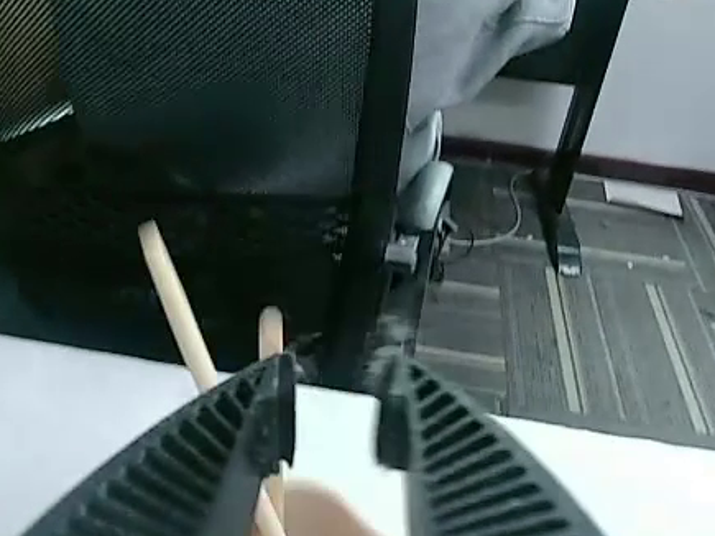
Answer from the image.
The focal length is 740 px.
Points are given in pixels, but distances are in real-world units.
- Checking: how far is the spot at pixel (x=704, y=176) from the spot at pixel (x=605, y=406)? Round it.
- 1.0 meters
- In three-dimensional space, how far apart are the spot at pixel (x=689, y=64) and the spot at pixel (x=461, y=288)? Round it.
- 0.9 meters
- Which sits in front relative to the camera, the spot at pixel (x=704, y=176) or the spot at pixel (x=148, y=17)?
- the spot at pixel (x=148, y=17)
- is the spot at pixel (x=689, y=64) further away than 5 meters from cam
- no
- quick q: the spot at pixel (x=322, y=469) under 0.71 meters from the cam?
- yes
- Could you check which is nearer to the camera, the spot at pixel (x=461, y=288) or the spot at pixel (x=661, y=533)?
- the spot at pixel (x=661, y=533)
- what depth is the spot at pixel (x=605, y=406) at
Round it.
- 1.5 meters
